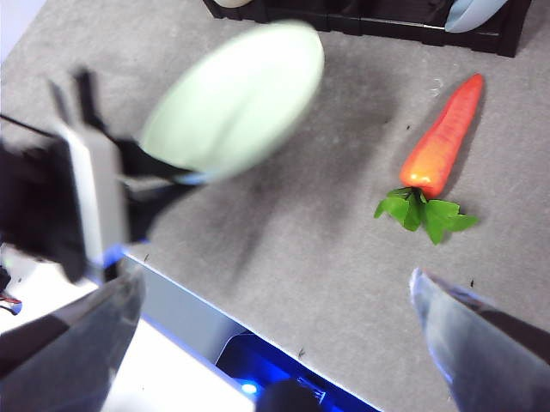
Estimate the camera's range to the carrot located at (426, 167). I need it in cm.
34.2 cm
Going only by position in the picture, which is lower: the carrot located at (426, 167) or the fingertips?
the fingertips
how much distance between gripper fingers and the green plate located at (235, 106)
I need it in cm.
29.8 cm
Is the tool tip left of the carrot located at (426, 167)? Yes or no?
yes
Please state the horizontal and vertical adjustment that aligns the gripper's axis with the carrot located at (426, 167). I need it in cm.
right 12.8 cm and down 2.1 cm
